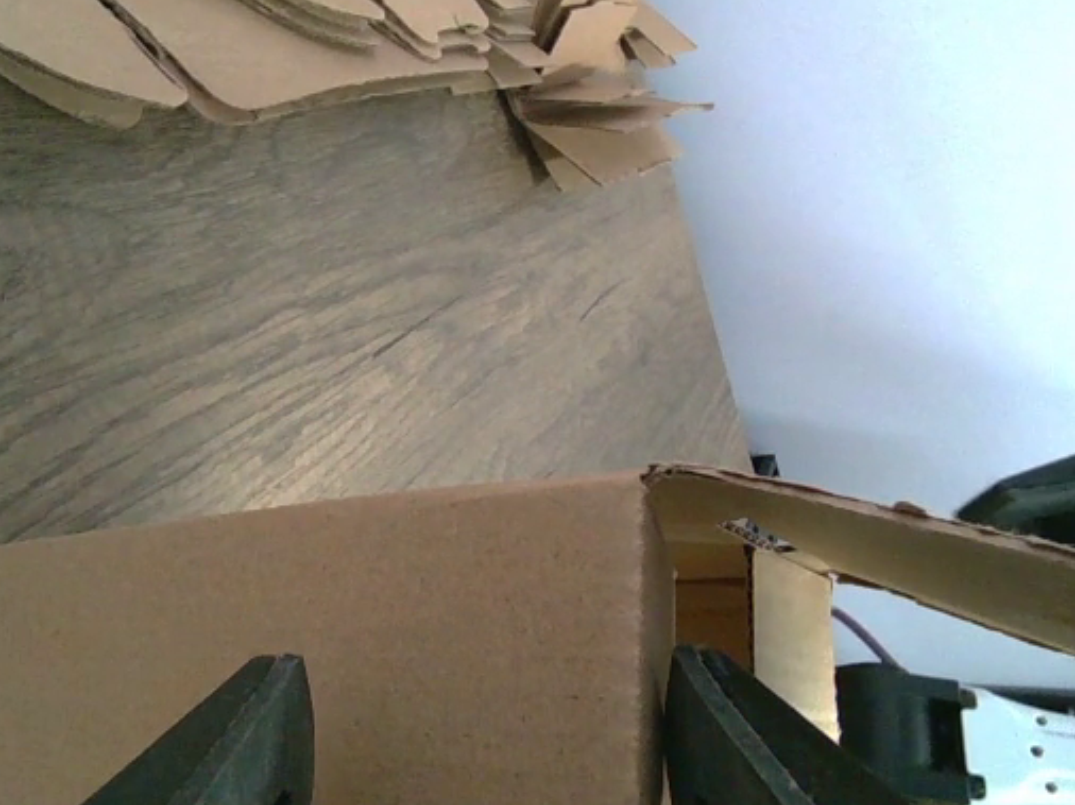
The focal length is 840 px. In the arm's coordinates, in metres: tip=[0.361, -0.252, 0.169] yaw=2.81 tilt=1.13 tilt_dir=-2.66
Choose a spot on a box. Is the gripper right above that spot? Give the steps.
Box: at (483, 629)
Going straight down, the gripper lands at: (489, 701)
Offset right in the image ≈ -0.002 m
Offset up in the image ≈ 0.008 m
Image right, in the arm's axes = (cos(yaw), sin(yaw)) = (cos(2.81), sin(2.81)) = (-0.946, 0.326)
Image up, in the arm's axes = (-sin(yaw), cos(yaw)) = (-0.326, -0.946)
Move = offset right · image right + offset up · image up = -0.002 · (-0.946, 0.326) + 0.008 · (-0.326, -0.946) = (-0.001, -0.008) m
New position = tip + move = (0.361, -0.252) + (-0.001, -0.008) = (0.360, -0.260) m
Length of the move = √((-0.001)² + (-0.008)²) = 0.008 m
Lined up (within 0.02 m)? 0.008 < 0.02, so yes
